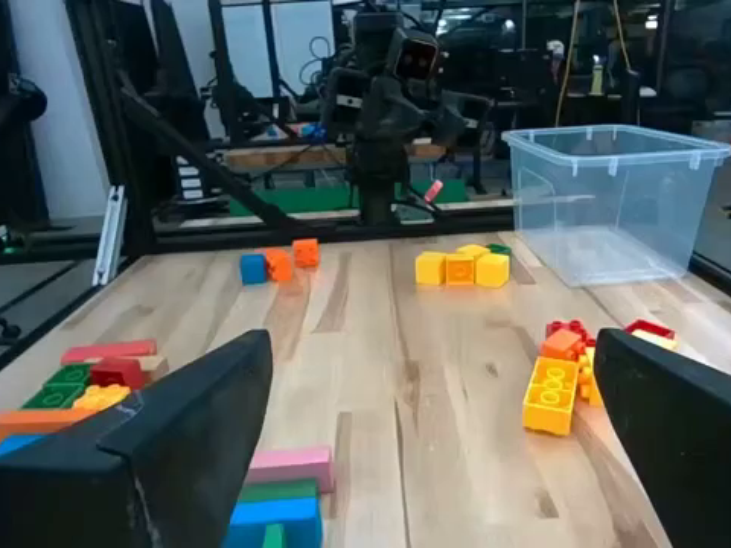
If x-coordinates increased from the right edge toward the left edge, would the green cube located at x=57, y=396 have a higher x-coordinate than the green block located at x=287, y=489?

Yes.

Tap the green block located at x=287, y=489 on its left side, camera view. Does the green block located at x=287, y=489 end up closer or farther, relative to the green cube located at x=57, y=396?

Farther.

